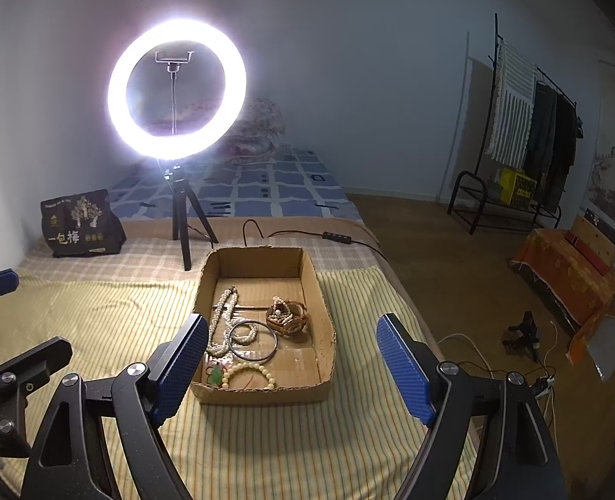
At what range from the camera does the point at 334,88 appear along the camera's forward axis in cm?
143.7

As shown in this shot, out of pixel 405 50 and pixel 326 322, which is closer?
pixel 326 322

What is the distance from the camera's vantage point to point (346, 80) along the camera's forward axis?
1411 millimetres

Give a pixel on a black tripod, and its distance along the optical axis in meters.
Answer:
[184,225], 0.462 meters

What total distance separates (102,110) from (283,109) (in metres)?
1.110

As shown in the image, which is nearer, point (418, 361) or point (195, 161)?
point (418, 361)

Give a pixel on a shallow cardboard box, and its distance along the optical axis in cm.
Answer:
[323, 304], 34.7 cm

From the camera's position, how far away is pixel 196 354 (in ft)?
0.313

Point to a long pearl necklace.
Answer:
[223, 321]

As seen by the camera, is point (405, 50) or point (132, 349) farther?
point (405, 50)

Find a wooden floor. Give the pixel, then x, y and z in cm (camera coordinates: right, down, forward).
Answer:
[456, 271], at (77.1, 11.2, 116.0)

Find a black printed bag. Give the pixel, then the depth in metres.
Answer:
(80, 223), 0.419 metres

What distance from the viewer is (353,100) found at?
150.0 cm

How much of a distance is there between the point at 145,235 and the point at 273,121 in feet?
2.626

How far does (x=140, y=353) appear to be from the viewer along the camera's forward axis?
11.51 inches

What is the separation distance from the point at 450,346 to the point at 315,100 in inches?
61.55

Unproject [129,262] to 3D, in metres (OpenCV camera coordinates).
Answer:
(-0.383, 0.028, 0.457)

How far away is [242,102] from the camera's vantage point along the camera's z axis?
376 millimetres

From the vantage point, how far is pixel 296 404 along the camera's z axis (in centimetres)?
27.2

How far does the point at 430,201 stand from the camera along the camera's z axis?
196.8 cm

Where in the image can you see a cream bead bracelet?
[250,373]

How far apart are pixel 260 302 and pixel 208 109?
346 millimetres

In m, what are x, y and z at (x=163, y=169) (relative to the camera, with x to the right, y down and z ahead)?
(-0.276, -0.156, 0.421)
